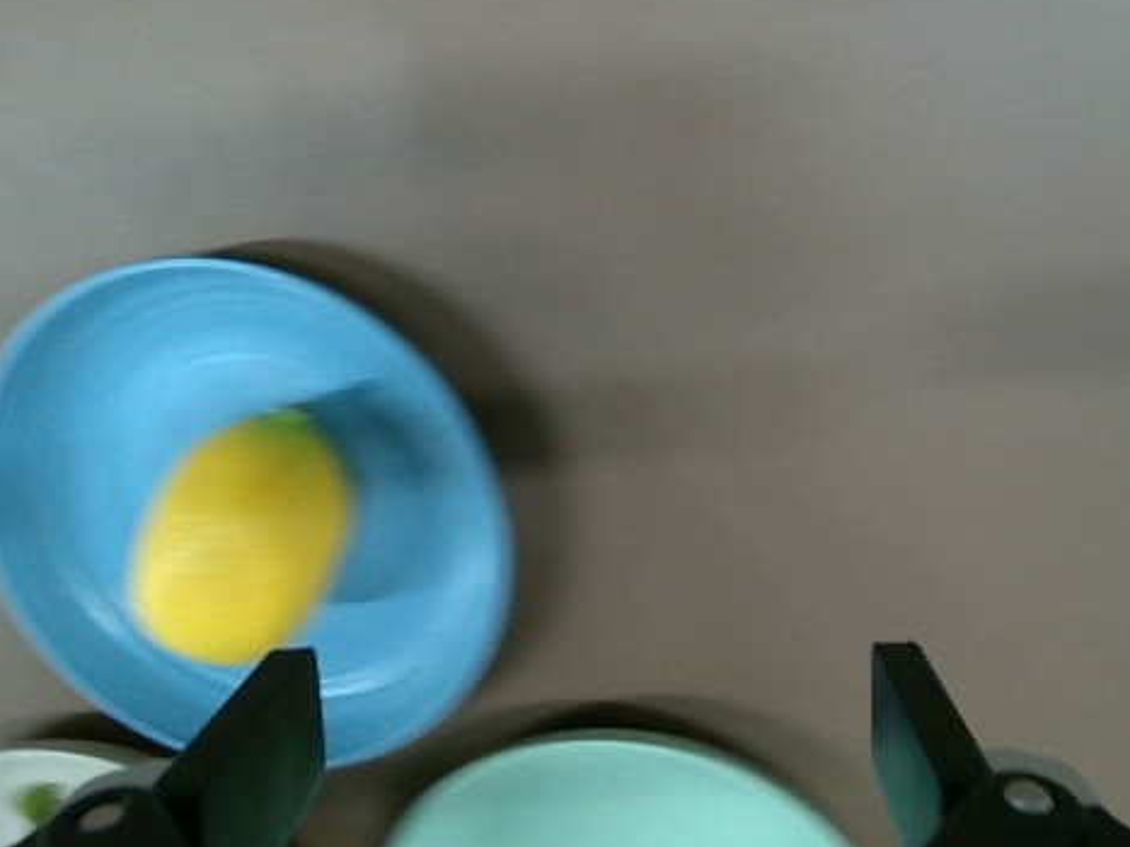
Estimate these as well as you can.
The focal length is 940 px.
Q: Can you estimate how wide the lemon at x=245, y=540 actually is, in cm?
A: about 6.1 cm
